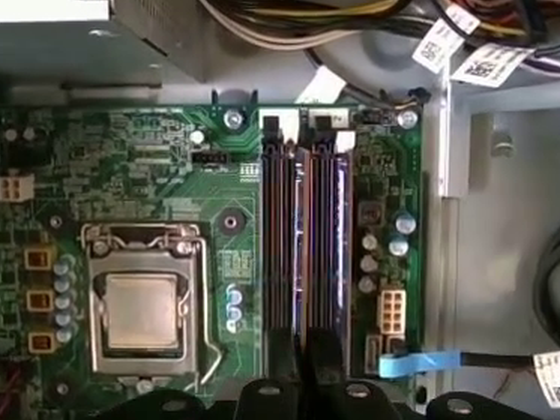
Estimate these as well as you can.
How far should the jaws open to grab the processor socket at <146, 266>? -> about 4.9 centimeters
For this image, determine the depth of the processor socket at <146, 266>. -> about 25.2 centimeters
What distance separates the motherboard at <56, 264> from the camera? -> about 24.9 centimeters
